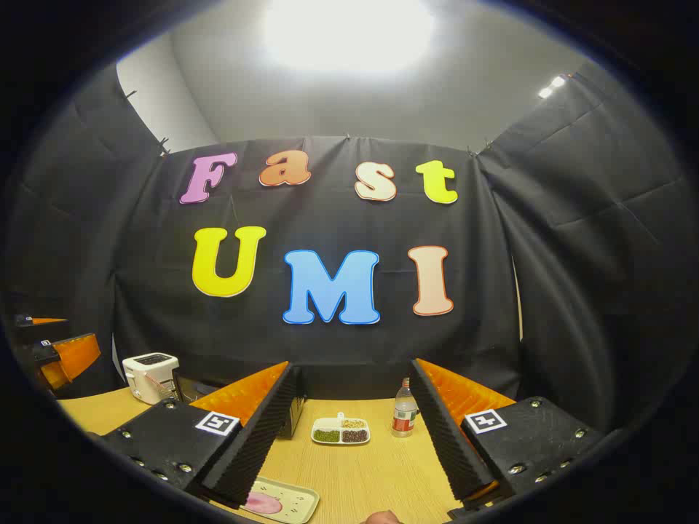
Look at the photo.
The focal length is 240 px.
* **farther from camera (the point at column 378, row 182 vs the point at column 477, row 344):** The point at column 378, row 182.
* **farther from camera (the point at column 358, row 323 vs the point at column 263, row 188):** The point at column 263, row 188.
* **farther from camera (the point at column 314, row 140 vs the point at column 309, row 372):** The point at column 314, row 140.
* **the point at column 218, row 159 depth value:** 95.6 cm.
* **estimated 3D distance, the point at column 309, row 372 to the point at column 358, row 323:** 26.3 cm.
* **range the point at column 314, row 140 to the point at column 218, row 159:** 51.6 cm.
